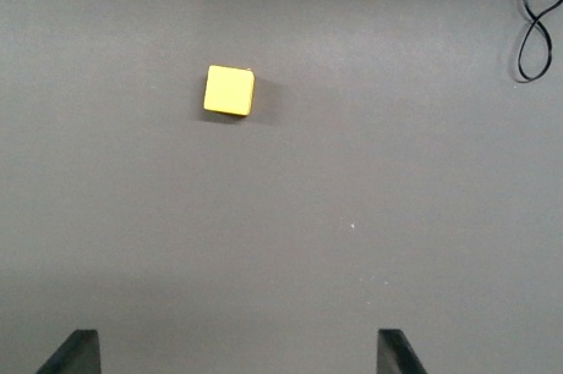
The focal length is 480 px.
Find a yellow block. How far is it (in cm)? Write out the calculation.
Position in the image: (230, 86)
Endpoints: (206, 87), (253, 94)
Size in pixels = √((253 − 206)² + (94 − 87)²) = 48 px
Real size ≈ 5.4 cm
Depth = focal length × real size / size in pixels = 480 × 5.4 / 48 = 54.0 cm
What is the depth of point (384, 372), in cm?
14.1
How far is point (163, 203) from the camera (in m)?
0.60
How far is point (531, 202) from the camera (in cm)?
59.2
